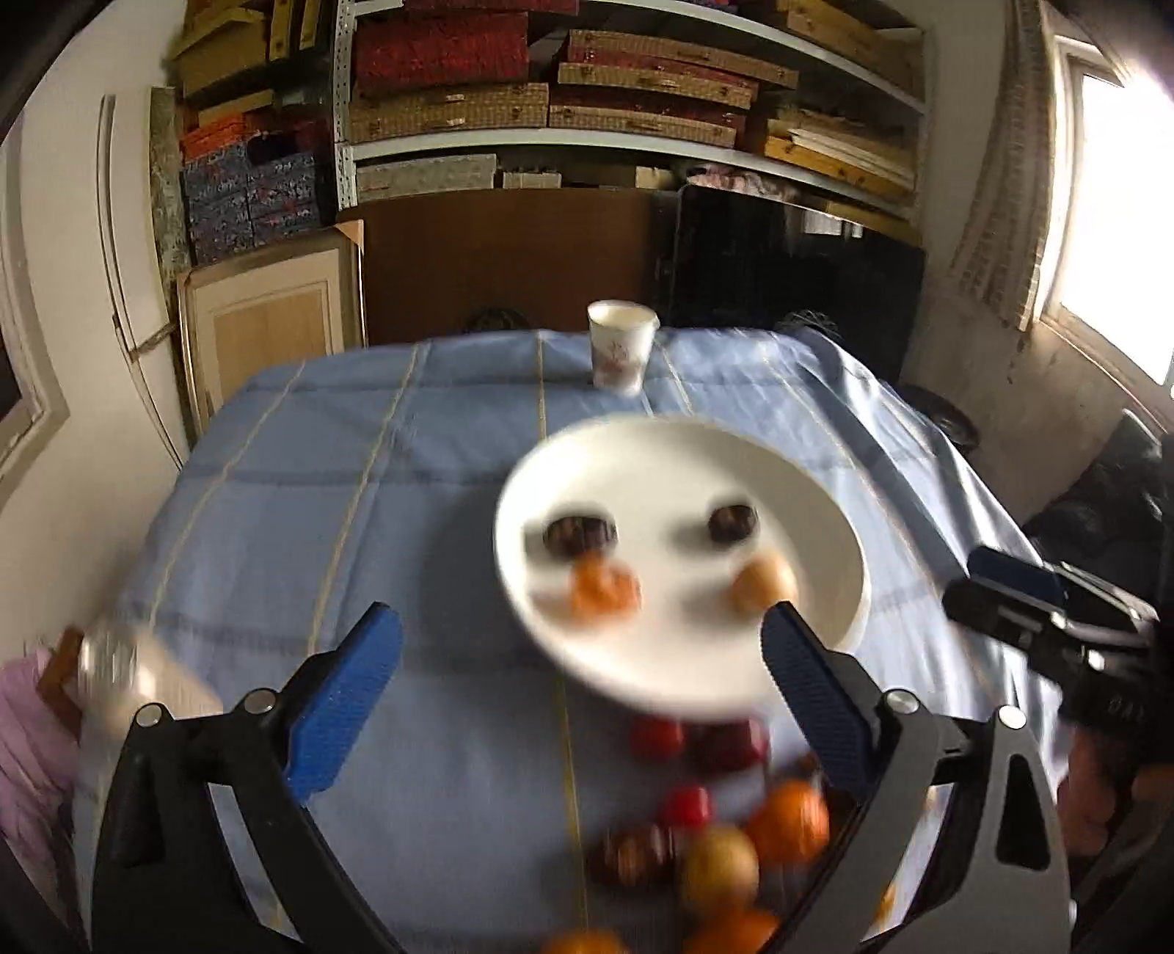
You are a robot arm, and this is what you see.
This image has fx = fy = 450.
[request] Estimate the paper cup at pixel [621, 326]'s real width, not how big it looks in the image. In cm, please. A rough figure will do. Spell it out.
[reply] Six centimetres.
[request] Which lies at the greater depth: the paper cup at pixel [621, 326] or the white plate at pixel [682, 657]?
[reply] The paper cup.
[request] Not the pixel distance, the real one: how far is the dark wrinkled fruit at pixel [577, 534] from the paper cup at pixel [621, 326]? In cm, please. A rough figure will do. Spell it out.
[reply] Twenty-three centimetres.
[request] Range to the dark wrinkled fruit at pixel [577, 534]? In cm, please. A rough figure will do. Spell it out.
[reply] Twenty-nine centimetres.
